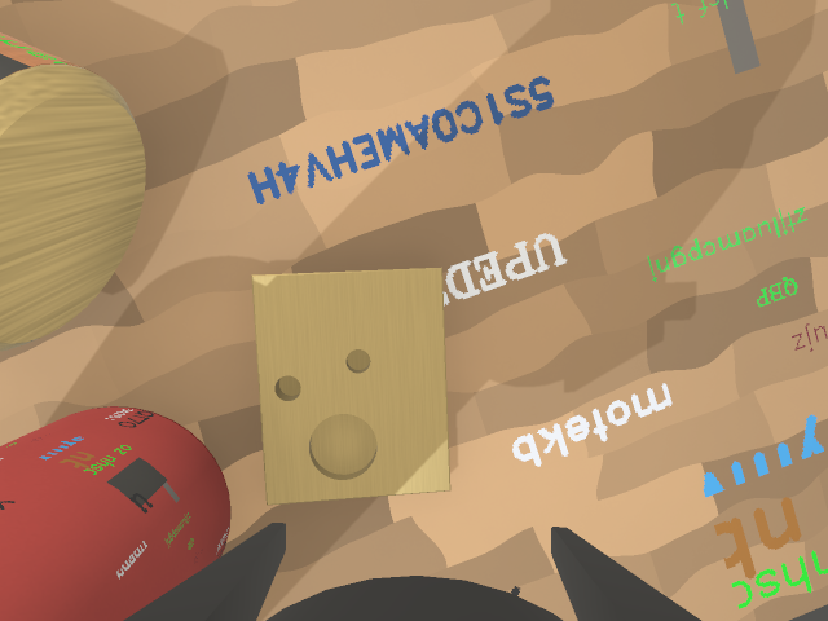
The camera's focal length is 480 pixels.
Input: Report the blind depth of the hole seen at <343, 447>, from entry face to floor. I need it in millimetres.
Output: 5
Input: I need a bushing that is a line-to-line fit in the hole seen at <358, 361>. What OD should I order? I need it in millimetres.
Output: 8
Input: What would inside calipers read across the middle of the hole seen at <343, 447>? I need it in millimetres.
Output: 22
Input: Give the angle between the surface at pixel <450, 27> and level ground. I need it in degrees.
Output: 0
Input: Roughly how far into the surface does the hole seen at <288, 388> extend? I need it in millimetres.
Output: 7
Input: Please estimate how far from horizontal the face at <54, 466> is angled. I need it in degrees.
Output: 90
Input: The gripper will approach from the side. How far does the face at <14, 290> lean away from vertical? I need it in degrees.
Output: 0
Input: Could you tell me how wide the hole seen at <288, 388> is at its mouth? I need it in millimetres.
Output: 8
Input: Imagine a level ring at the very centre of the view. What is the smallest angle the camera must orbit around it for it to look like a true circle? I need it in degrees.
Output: 6
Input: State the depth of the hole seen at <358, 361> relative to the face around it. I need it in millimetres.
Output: 5
